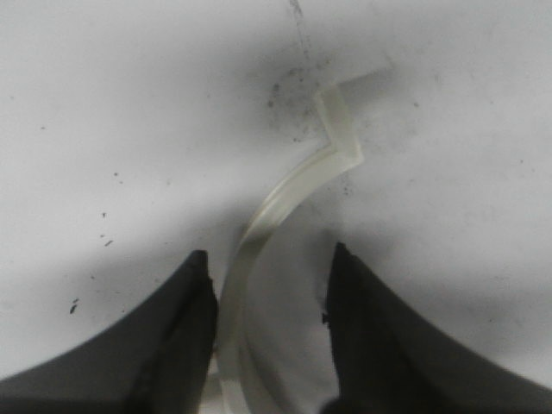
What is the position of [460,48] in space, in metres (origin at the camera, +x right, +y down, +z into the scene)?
(0.052, -0.040, 0.122)

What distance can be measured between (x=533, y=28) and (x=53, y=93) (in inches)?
5.54

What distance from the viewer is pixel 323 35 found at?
12.2 cm

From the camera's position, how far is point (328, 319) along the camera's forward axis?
12.5 cm

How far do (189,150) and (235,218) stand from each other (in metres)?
0.025

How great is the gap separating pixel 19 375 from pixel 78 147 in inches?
3.19

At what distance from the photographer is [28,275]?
0.137 meters

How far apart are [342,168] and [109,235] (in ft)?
0.249

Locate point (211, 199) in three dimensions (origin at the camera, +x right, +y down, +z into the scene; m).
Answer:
(-0.020, 0.004, 0.131)

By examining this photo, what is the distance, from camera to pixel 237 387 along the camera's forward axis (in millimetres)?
134

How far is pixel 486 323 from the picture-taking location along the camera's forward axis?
134mm

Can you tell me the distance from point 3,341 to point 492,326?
158 millimetres

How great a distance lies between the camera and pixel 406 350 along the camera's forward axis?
2.88 inches

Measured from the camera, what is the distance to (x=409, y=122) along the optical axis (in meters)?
0.125

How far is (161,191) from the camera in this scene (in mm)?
131

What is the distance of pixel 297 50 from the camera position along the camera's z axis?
12.3 cm

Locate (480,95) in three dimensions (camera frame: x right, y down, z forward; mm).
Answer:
(59, -27, 123)

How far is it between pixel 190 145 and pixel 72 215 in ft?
0.143
